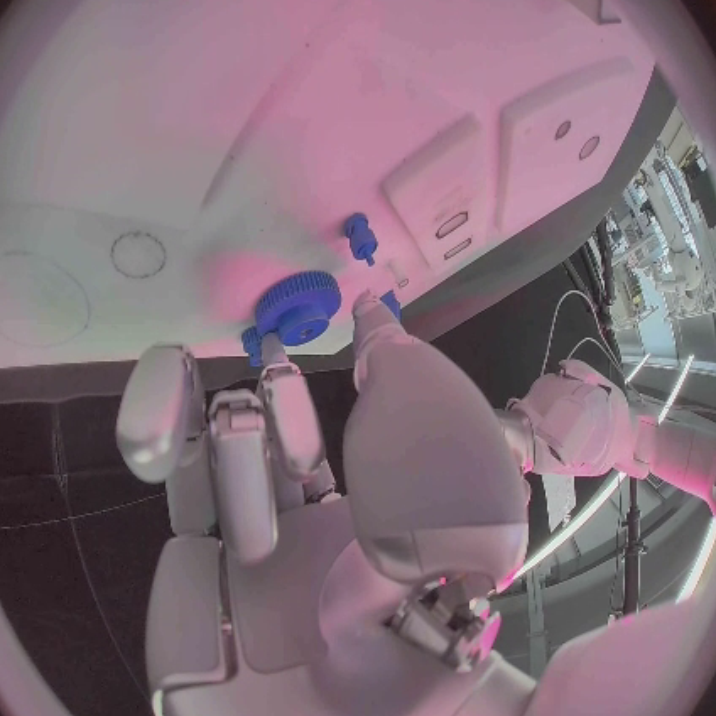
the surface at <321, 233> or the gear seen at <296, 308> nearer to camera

surface at <321, 233>

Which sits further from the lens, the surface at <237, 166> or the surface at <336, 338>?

surface at <336, 338>

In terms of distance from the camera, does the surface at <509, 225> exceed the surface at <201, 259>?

Yes.

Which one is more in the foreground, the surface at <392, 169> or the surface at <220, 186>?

surface at <220, 186>

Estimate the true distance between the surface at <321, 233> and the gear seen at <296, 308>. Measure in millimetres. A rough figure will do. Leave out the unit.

42

